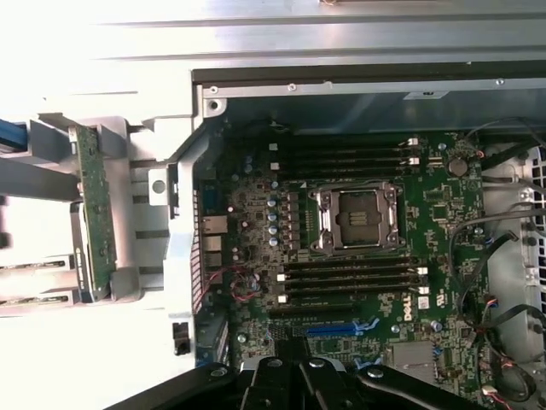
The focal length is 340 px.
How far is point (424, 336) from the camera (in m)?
0.36
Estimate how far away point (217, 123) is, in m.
0.27
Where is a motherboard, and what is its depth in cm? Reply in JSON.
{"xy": [327, 230], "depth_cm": 35.6}
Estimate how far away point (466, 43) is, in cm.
39.4
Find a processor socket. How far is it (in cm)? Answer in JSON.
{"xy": [357, 213], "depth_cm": 36.0}
